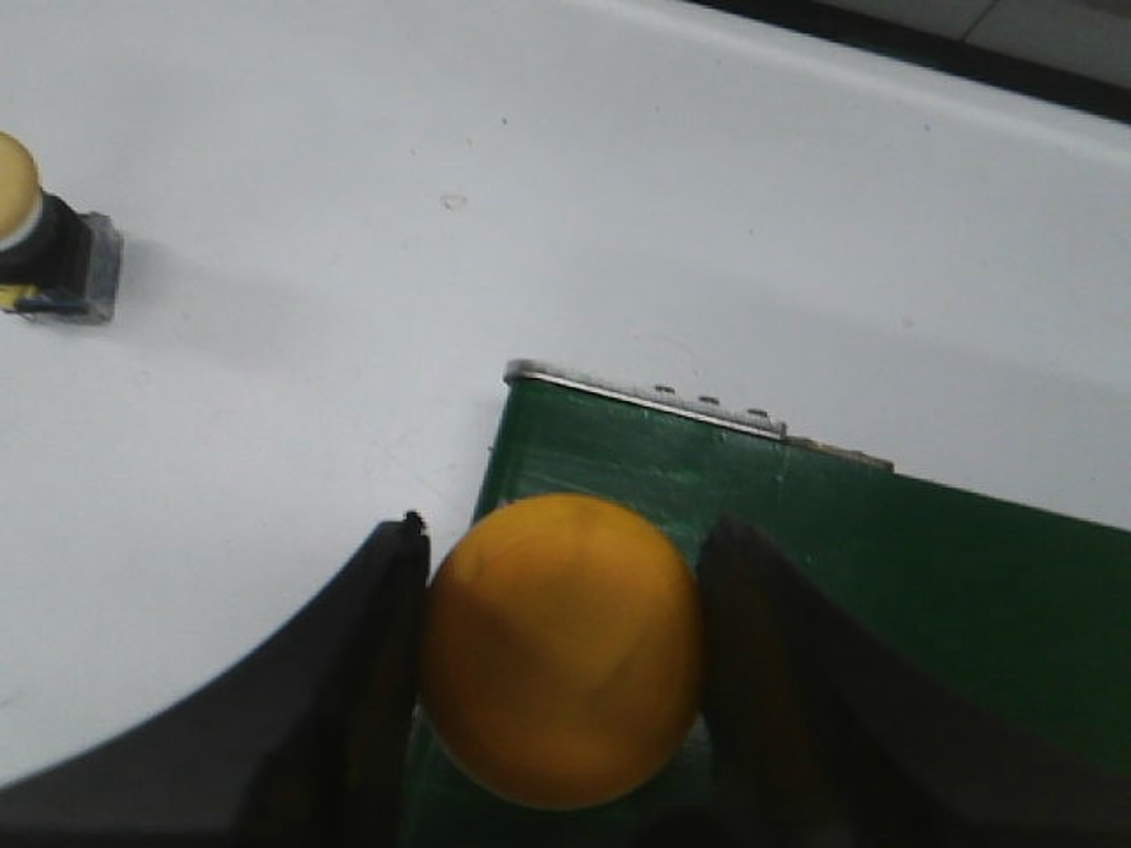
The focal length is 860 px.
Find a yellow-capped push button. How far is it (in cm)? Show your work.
Pixel: (22, 198)
Edges: (21, 145), (21, 241)
Apparent span = 241 - 145 = 96 px
Actual span ~ 2.6 cm
Depth = focal length * actual span / apparent span = 860 * 2.6 / 96 = 23.3 cm
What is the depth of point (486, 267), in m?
0.325
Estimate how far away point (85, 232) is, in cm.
28.5
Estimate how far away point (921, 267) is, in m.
0.343
